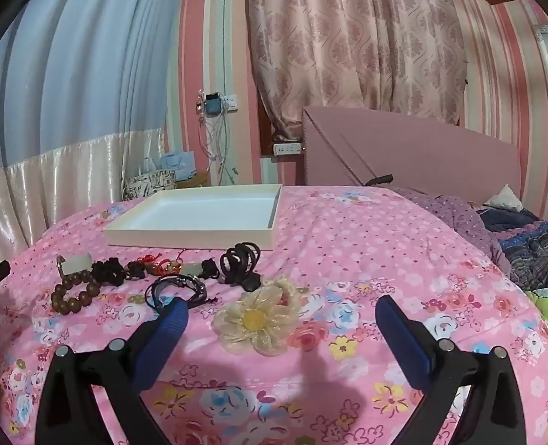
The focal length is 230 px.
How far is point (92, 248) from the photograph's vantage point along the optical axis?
0.34 metres

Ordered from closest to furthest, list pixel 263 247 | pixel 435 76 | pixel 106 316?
pixel 106 316, pixel 263 247, pixel 435 76

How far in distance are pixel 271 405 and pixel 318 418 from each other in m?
0.03

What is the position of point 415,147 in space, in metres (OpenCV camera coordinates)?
(0.796, -0.434, 1.056)

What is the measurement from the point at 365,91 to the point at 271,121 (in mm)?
554

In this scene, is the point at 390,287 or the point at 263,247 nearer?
the point at 390,287

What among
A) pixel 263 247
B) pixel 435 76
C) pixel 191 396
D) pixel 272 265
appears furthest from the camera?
pixel 435 76

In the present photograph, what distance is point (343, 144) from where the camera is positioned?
1.06m

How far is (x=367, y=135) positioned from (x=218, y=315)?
45.40 inches

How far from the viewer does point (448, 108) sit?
1014 millimetres

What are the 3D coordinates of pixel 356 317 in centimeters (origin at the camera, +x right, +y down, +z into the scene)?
(7.7, 8.9, 19.1)

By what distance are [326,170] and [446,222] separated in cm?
61.7

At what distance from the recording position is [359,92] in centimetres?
101.6

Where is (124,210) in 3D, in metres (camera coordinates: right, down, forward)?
(-0.401, -0.035, 0.515)

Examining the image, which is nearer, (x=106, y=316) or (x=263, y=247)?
(x=106, y=316)

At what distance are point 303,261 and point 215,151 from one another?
106.3 cm

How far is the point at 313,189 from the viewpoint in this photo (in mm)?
556

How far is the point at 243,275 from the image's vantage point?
24.9 cm

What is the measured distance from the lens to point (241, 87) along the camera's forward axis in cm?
104.0

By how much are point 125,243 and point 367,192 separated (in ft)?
1.83

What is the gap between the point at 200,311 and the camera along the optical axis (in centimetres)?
21.0

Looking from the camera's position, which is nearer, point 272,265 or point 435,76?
point 272,265

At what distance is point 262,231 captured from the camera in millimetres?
312
